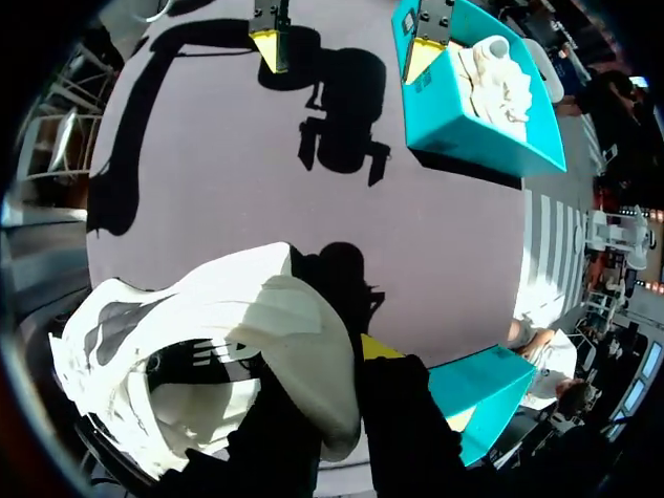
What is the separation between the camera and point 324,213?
0.306 meters

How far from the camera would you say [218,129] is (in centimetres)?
26.8

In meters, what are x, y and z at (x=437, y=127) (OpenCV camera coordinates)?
(0.129, -0.153, 0.222)

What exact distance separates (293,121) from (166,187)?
8.74 inches

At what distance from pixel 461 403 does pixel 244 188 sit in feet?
1.558

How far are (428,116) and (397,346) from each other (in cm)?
36.8

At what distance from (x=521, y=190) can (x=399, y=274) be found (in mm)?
377

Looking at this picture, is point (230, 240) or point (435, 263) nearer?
point (230, 240)

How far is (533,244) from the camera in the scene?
1336mm

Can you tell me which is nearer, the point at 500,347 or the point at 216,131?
the point at 216,131

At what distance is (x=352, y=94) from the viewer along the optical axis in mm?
289

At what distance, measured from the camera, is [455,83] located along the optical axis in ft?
0.551

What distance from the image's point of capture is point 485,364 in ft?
1.104

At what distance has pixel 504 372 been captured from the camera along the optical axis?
0.944 ft

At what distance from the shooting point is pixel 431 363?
14.50 inches

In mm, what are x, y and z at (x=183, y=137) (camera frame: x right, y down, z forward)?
(-239, -177, 260)

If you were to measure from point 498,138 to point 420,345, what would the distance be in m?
0.364

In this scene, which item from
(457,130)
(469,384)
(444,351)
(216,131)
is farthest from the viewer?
(444,351)

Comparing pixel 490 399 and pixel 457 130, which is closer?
pixel 457 130

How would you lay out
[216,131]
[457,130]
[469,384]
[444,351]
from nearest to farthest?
[457,130] → [216,131] → [469,384] → [444,351]

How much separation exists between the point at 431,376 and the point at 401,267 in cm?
23.2

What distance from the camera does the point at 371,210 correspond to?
31.5 centimetres

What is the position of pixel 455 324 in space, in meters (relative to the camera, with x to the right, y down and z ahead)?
(0.240, 0.147, 0.364)
